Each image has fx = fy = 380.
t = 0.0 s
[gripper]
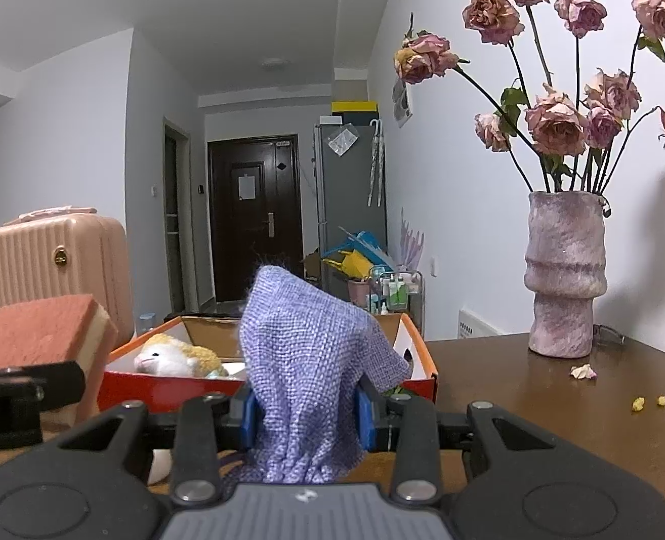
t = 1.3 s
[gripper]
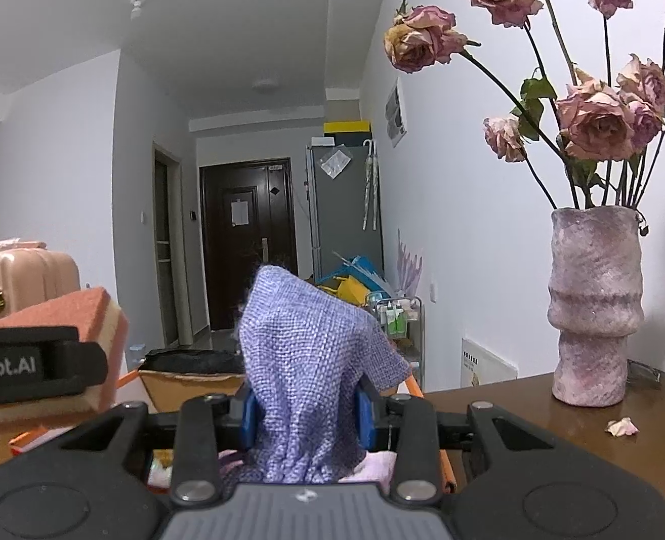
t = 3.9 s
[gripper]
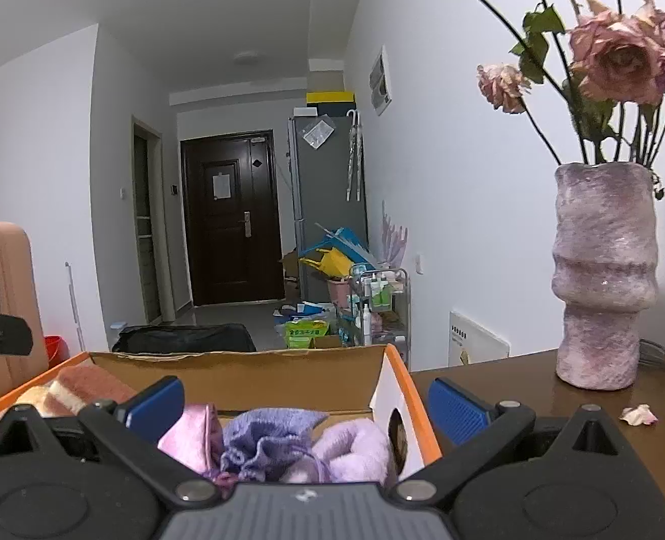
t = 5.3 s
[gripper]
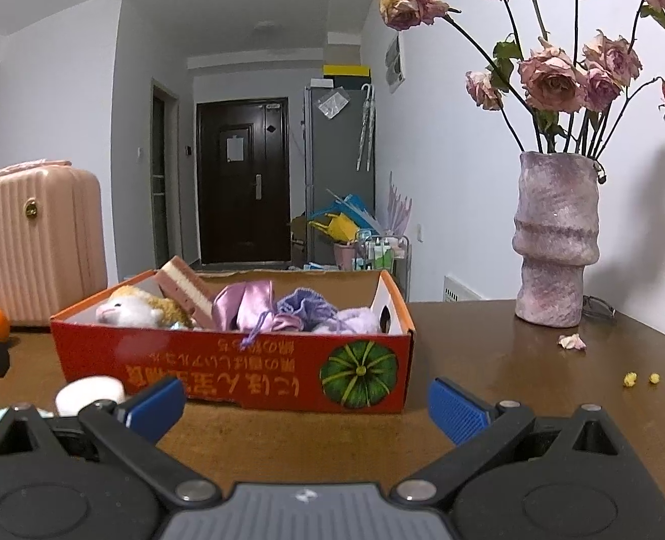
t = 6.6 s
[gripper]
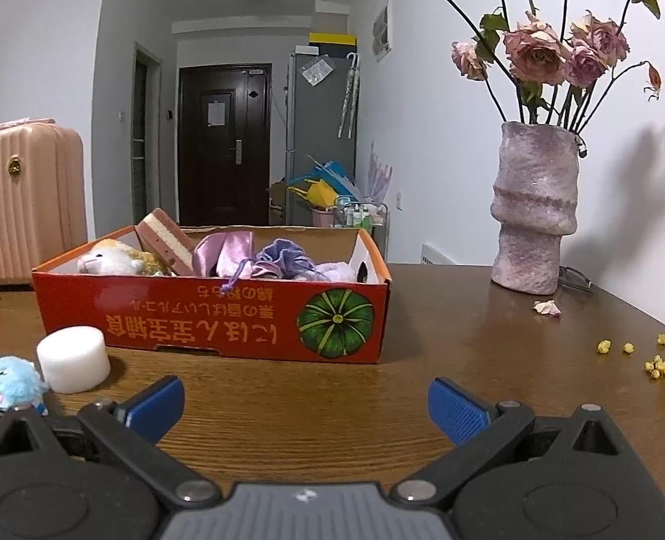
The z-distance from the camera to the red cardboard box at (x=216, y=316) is 0.285 m.
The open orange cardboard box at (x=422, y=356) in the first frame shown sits 0.346 m from the camera.
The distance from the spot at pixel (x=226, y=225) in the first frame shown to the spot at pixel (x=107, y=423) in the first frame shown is 4.925 m.
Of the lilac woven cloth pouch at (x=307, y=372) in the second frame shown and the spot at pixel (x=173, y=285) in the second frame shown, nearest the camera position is the lilac woven cloth pouch at (x=307, y=372) in the second frame shown.
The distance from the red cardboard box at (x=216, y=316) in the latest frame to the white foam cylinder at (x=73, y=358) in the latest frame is 0.119 m.
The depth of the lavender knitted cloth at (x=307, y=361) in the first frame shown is 0.115 m.
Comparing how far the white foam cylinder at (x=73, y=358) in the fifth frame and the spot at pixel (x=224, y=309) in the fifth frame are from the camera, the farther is the spot at pixel (x=224, y=309) in the fifth frame.
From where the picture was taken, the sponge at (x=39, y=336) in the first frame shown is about 0.142 m away.
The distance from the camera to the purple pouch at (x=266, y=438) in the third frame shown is 0.176 m.
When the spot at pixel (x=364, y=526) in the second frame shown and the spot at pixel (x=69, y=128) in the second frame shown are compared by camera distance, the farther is the spot at pixel (x=69, y=128) in the second frame shown.
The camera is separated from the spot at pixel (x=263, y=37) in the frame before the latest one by 3.642 m.
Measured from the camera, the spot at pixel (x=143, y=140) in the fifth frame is 3.485 m away.
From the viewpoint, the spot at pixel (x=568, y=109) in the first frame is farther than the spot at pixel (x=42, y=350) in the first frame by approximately 0.180 m.
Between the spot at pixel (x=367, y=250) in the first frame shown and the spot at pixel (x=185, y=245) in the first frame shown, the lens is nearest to the spot at pixel (x=367, y=250) in the first frame shown.
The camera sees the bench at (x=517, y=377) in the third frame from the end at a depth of 0.395 m.
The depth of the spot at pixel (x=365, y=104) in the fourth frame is 2.876 m.
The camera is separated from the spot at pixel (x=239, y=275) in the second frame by 4.711 m.
